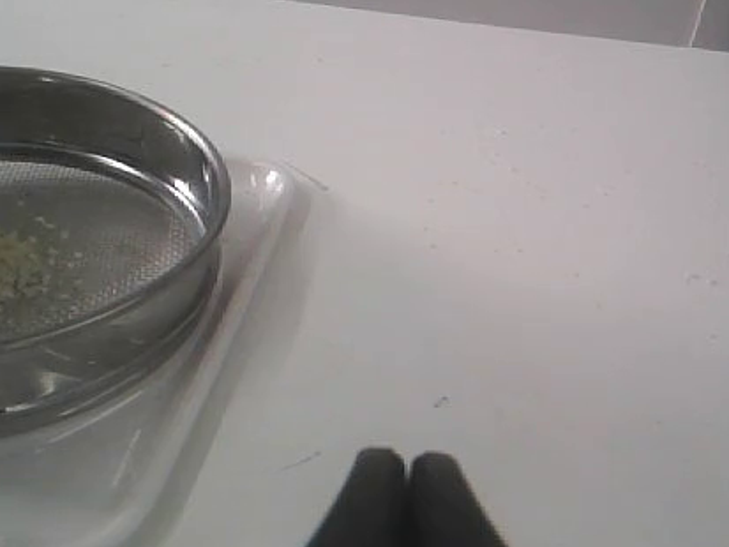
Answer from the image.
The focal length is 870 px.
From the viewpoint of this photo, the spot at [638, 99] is 59.5cm away.
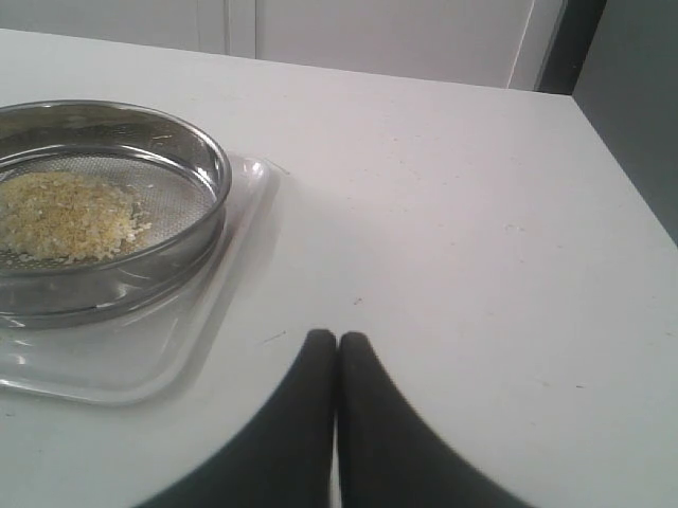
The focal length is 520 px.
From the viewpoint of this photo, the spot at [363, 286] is 36.3cm away.
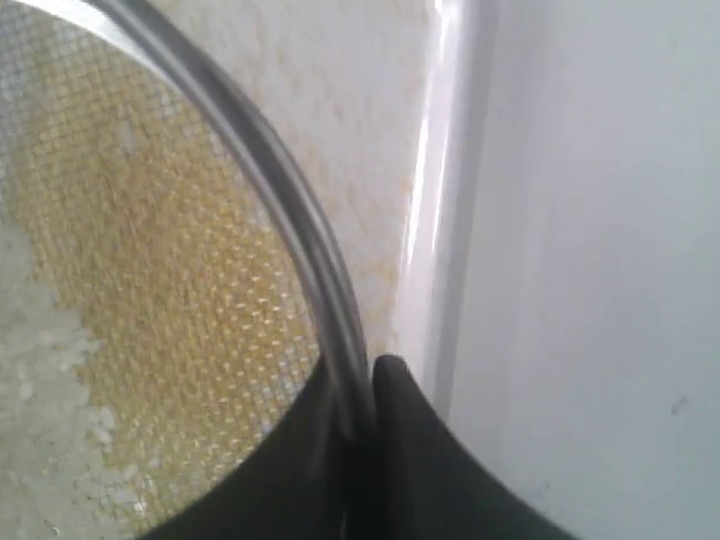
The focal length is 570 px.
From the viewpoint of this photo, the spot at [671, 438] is 21.1cm away.
